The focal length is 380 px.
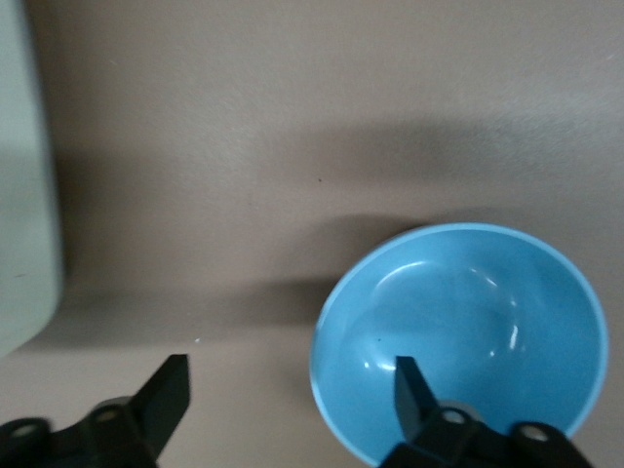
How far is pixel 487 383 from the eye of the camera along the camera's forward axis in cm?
21.1

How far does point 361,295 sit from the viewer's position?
0.207 metres

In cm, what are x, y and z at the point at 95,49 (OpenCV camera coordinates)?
(-11.1, -9.6, 18.9)

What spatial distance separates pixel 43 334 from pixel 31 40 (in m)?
0.162

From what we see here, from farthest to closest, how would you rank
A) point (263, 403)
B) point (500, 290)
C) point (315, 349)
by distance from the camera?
point (263, 403) > point (500, 290) > point (315, 349)

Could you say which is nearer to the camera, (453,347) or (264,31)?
(264,31)

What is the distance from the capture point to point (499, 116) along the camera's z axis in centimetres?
19.4

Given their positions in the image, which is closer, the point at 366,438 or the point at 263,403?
the point at 366,438

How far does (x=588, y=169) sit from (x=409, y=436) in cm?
17.1

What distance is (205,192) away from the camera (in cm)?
20.5

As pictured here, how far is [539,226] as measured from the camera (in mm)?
207

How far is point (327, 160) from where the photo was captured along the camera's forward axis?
0.200m

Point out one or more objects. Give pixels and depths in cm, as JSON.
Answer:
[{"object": "blue bowl", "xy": [469, 323], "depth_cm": 21.3}]

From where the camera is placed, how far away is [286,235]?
210mm

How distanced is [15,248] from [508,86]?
24.8cm

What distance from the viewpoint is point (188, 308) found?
220mm

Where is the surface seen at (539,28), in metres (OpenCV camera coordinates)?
(0.111, -0.103, 0.185)

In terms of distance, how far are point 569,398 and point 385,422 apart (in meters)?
0.091
